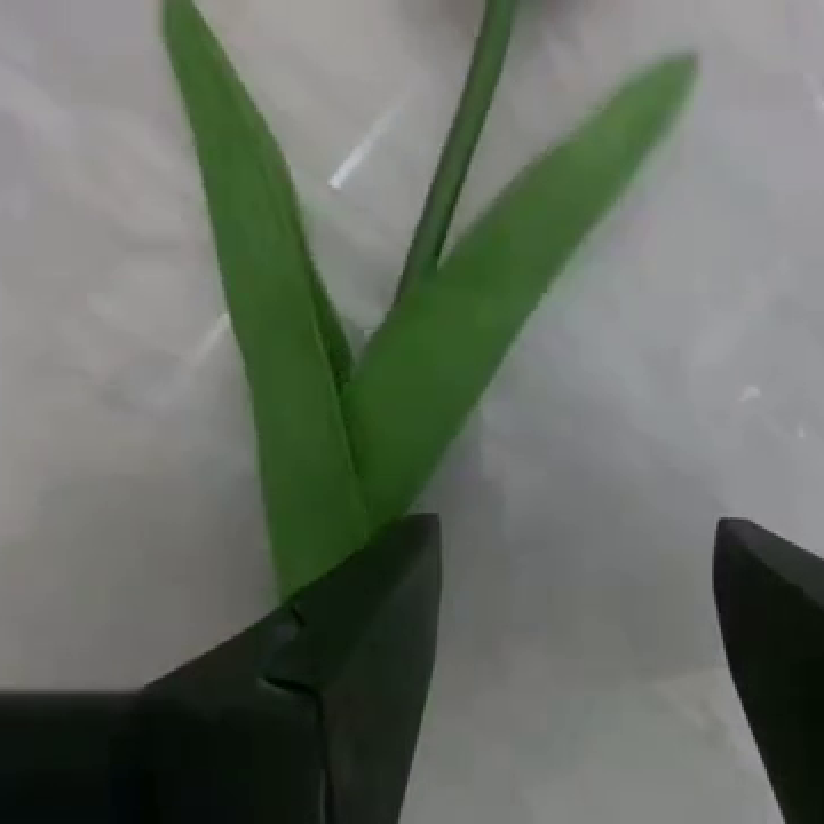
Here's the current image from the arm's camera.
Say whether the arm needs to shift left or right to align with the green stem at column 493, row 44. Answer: left
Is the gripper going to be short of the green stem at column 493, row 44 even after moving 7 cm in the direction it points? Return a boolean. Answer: false
